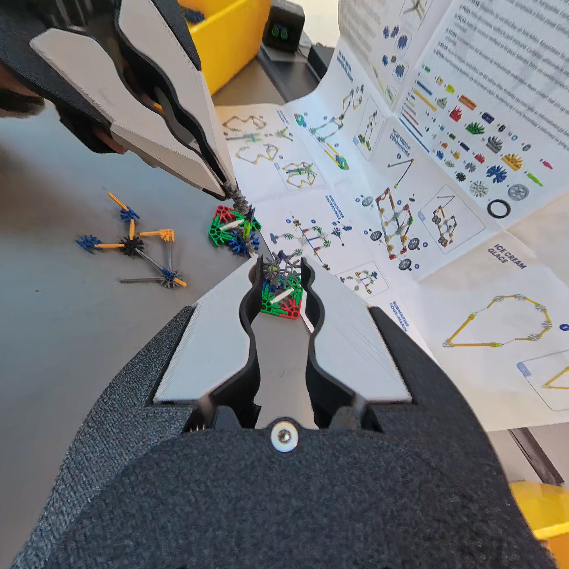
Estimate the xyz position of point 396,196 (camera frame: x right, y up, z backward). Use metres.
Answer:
(0.158, 0.123, -0.335)

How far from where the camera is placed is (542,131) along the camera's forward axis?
198mm

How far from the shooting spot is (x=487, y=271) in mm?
262

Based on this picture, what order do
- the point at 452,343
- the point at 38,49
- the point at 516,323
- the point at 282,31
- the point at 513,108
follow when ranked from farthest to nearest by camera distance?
the point at 282,31 > the point at 452,343 > the point at 516,323 > the point at 513,108 > the point at 38,49

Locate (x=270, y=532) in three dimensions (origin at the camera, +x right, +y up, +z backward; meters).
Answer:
(-0.002, -0.041, -0.040)

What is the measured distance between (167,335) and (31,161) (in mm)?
328

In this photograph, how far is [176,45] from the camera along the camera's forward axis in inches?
5.19

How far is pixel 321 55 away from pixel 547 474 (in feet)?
2.50

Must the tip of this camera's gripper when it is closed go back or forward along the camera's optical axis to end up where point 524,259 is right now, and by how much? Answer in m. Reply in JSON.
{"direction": "forward", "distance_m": 0.084}

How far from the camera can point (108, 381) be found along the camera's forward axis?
20.4 cm

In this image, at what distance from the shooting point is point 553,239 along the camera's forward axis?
216 millimetres

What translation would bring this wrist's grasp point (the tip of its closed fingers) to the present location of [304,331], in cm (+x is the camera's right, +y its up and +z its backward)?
(2.3, -6.9, -12.1)

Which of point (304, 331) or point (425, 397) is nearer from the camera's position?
point (425, 397)

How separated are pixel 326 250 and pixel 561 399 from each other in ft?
0.92

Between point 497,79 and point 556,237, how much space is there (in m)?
0.15

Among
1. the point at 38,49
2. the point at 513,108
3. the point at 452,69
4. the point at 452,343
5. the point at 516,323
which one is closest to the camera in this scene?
the point at 38,49

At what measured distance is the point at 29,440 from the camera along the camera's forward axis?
17.7cm

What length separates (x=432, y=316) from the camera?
31.2 centimetres

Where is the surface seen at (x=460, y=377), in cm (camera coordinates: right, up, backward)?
(21.4, -11.3, -29.1)

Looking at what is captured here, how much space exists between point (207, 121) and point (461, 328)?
1.100 ft

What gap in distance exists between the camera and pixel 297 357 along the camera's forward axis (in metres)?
0.26

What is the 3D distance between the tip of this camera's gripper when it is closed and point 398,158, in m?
0.27

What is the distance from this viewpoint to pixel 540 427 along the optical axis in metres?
0.32

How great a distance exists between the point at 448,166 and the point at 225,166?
0.25 metres

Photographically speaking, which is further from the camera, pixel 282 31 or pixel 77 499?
pixel 282 31

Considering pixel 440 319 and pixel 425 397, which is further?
pixel 440 319

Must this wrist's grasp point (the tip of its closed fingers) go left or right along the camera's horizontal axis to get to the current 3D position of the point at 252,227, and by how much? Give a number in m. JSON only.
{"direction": "left", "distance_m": 0.041}
